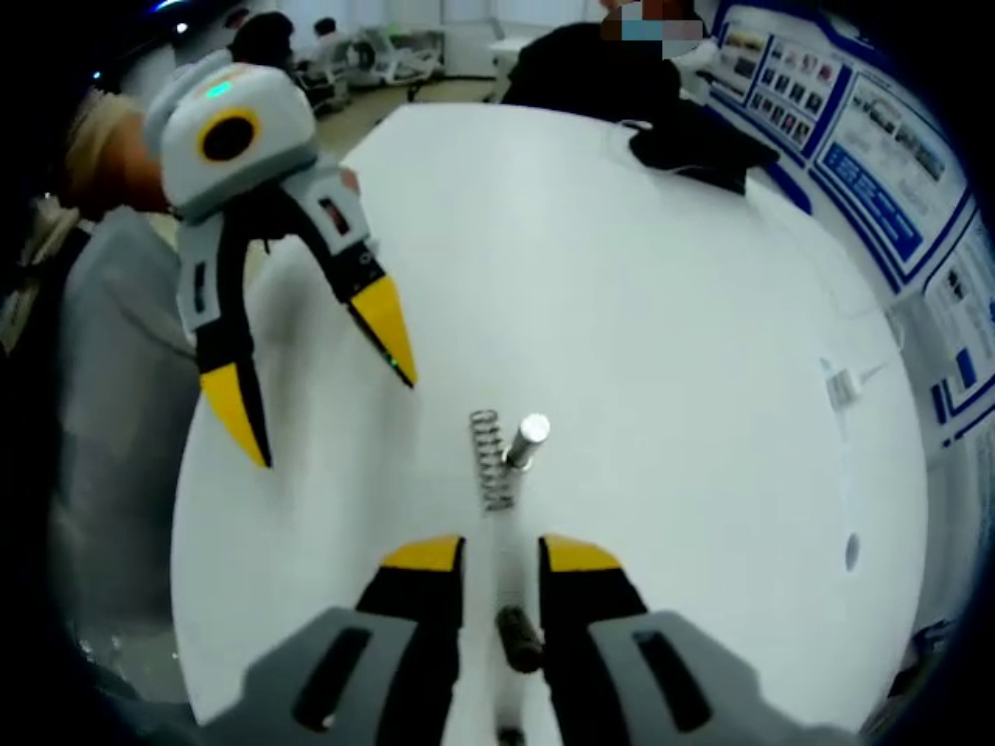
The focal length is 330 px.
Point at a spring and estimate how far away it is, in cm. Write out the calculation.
Position in the image: (485, 428)
Opposite edges: (482, 410), (499, 510)
Size in the image = sqrt((499 - 482)^2 + (510 - 410)^2) = 101 px
True size ≈ 5.5 cm
Depth = focal length * true size / size in the image = 330 * 5.5 / 101 = 18.0 cm
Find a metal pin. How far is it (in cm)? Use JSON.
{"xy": [534, 431], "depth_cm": 12.0}
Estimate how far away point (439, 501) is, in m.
0.16
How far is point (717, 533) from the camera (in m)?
0.16
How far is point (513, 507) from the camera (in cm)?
16.1
